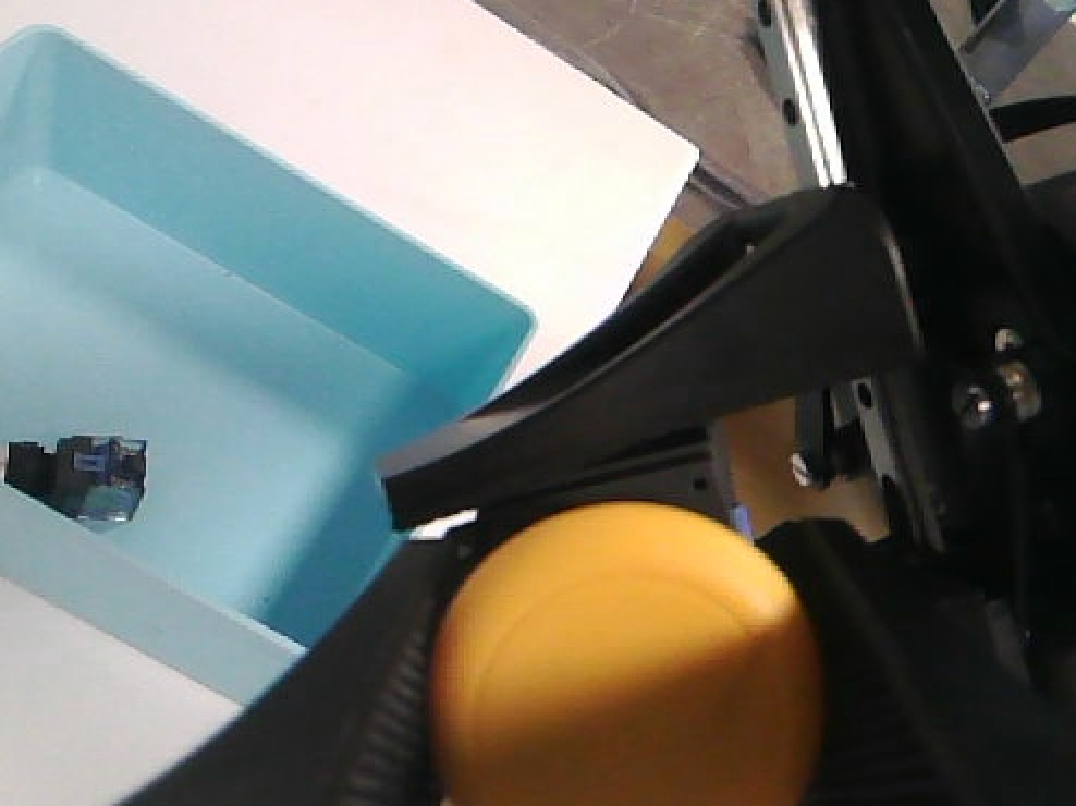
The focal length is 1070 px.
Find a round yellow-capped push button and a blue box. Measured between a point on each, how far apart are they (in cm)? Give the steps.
Round yellow-capped push button: at (626, 682), depth ≈ 10.2 cm
Blue box: at (166, 290), depth ≈ 62.7 cm
Difference across the image ≈ 28.7 cm
Depth difference = 62.7 − 10.2 = 52.5 cm
Distance = √(difference across the image² + depth difference²) = √(28.7² + 52.5²) = 59.8 cm
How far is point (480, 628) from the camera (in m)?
0.103
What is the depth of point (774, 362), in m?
0.142
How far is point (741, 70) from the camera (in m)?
1.059
